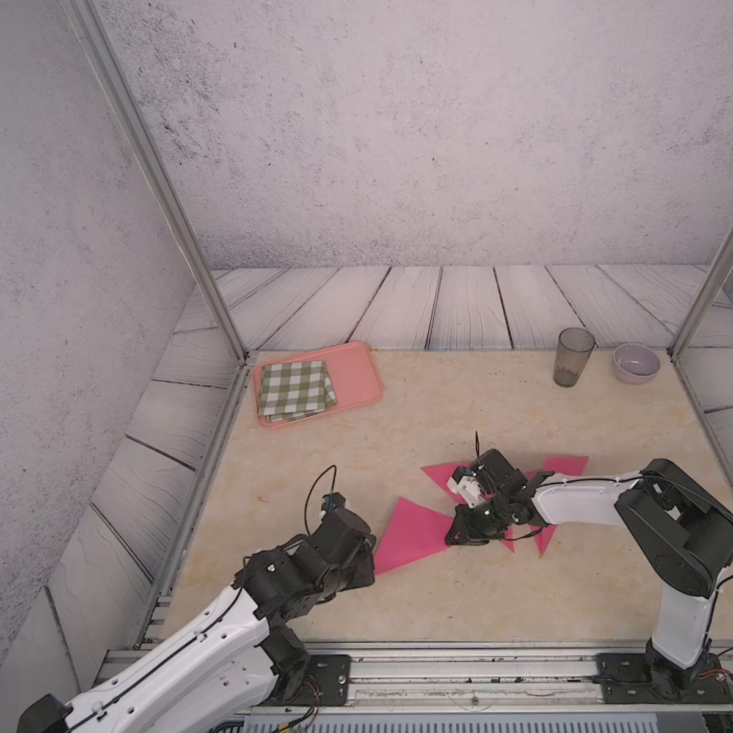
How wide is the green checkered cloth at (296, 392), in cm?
18.2
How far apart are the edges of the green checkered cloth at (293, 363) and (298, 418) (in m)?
0.158
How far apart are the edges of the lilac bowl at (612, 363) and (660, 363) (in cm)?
11.8
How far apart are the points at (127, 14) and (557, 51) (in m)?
0.693
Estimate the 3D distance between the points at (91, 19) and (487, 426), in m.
1.006
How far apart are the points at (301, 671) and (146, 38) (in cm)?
101.5
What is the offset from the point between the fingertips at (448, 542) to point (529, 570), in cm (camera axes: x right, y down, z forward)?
15.1, 4.2, -3.4
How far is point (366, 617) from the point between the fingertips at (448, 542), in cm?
20.0
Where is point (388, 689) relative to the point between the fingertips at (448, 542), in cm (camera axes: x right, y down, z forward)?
-10.2, 18.2, -16.2
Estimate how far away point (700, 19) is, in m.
0.741
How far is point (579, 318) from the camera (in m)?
1.212
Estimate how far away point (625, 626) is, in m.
0.805
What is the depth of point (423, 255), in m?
1.070
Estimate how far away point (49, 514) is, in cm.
65.1
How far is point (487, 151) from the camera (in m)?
0.894
